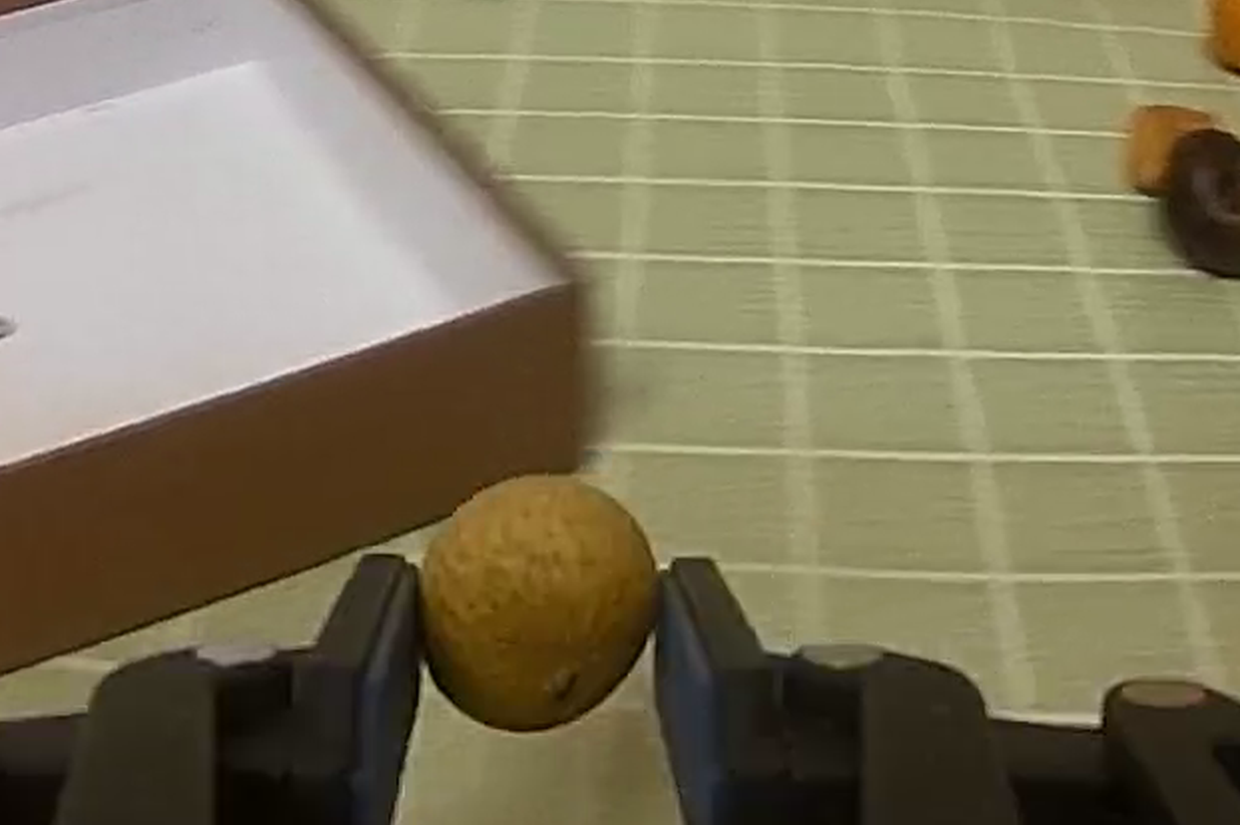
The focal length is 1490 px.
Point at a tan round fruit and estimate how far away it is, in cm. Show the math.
Pixel: (541, 574)
Edges: (539, 477), (539, 730)
Size in the image = 730 - 477 = 253 px
Physical size: about 2.5 cm
Distance = focal length * physical size / size in the image = 1490 * 2.5 / 253 = 14.7 cm
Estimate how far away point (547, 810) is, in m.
0.23
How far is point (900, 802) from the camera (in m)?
0.08
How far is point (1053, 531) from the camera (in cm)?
27.5
